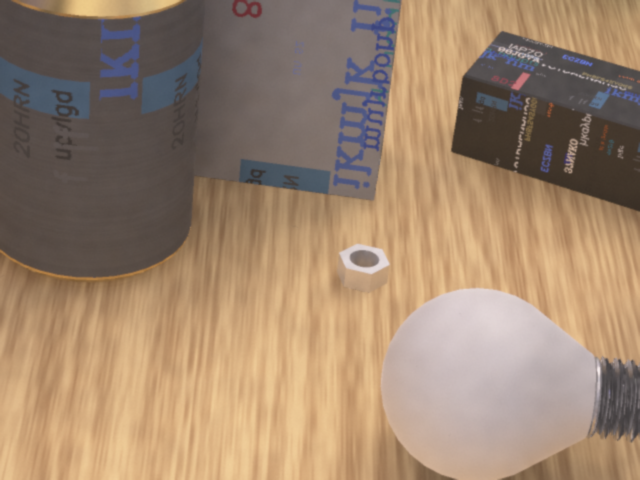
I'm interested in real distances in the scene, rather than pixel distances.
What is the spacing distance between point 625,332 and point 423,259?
0.255ft

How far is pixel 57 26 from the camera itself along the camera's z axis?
1.851 ft

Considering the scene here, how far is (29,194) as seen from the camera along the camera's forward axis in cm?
60.4

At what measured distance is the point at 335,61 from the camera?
0.651 metres

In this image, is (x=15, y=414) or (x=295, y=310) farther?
(x=295, y=310)

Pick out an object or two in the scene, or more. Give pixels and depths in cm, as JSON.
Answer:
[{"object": "bulb", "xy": [499, 387], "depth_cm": 52.2}]

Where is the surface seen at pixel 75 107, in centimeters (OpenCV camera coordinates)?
(-7.9, -4.3, 58.0)

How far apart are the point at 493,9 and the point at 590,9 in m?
0.047

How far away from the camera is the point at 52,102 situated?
0.580 metres

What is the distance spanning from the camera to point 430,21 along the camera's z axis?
0.808 m

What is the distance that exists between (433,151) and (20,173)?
186 millimetres

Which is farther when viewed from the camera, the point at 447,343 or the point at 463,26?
the point at 463,26

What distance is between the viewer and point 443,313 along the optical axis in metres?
0.536

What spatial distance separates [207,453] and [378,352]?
0.258 ft

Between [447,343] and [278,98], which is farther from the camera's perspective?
[278,98]

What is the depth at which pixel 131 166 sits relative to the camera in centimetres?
59.8

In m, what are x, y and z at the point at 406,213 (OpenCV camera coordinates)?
(0.033, -0.010, 0.679)

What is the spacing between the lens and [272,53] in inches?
25.67
